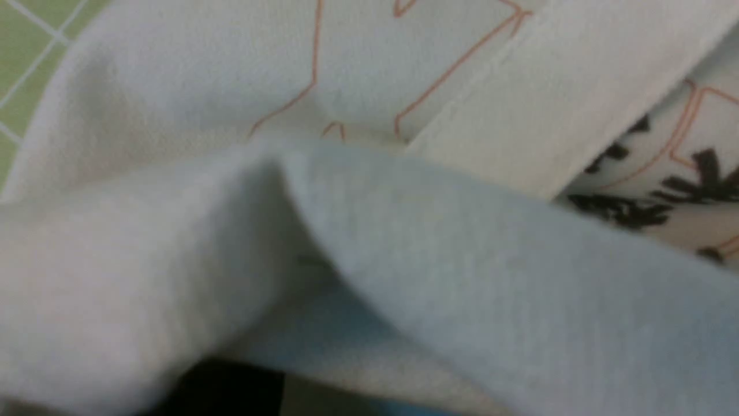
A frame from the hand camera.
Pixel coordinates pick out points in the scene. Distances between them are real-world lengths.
### How far off is the spot at (42, 19) from the spot at (259, 89)?
4 in

### Tell me the distance from the viewpoint to the spot at (285, 70).
6 in

### Guess how far the spot at (272, 112) is from the lens.
6 in

### So how far away from us is the spot at (259, 89) in this picture?
6 in

### I need to know which is nearer the camera, the spot at (42, 19) or the spot at (209, 97).
The spot at (209, 97)

### what is distance between the spot at (285, 70) and the spot at (209, 97)
1 in

### what is distance of the spot at (286, 91) to the camera
6 in

